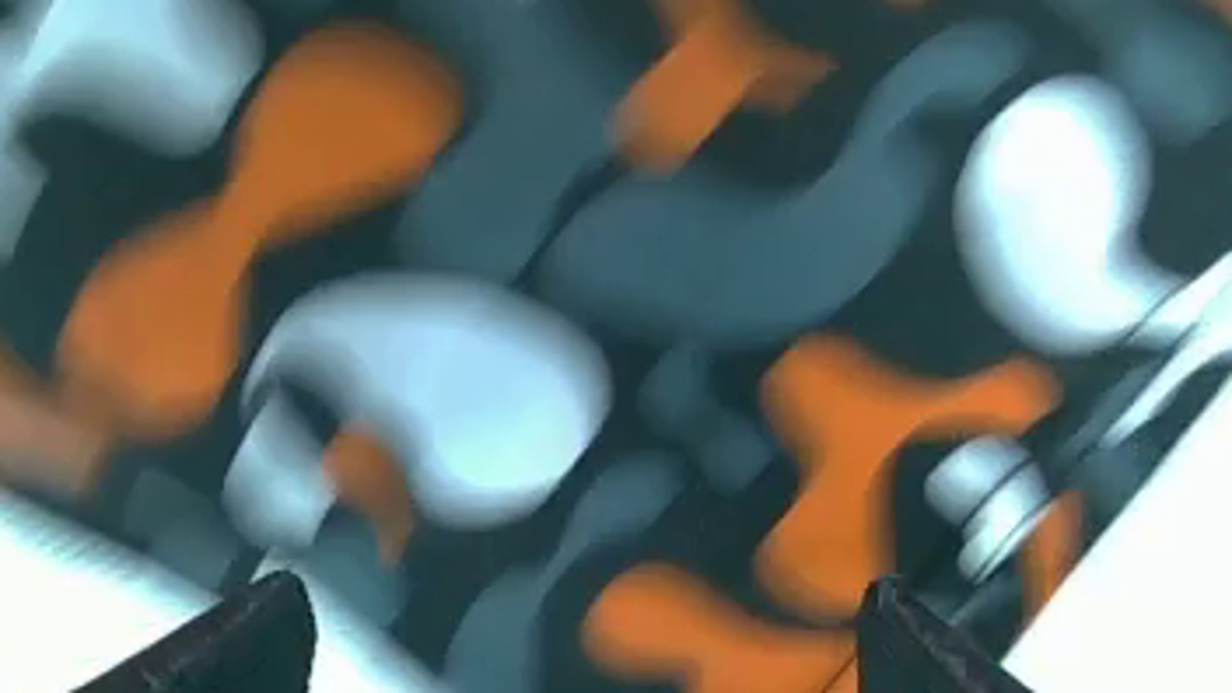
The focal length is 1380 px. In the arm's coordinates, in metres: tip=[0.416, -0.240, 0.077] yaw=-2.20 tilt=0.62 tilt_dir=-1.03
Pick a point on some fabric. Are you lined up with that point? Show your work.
Fabric: pixel (719, 250)
Going straight down, the gripper lands at: (498, 462)
Offset right in the picture ≈ 0.029 m
Offset up in the picture ≈ 0.030 m
Picture right, in the arm's axes = (cos(yaw), sin(yaw)) = (cos(-2.20), sin(-2.20)) = (-0.589, -0.808)
Picture up, in the arm's axes = (-sin(yaw), cos(yaw)) = (0.808, -0.589)
Move = offset right · picture right + offset up · picture up = 0.029 · (-0.589, -0.808) + 0.030 · (0.808, -0.589) = (0.007, -0.041) m
Target = tip + move = (0.416, -0.240) + (0.007, -0.041) = (0.423, -0.281) m
Length of the move = √(0.007² + (-0.041)²) = 0.042 m
Lined up (within 0.02 m)? 0.042 ≥ 0.02, so no
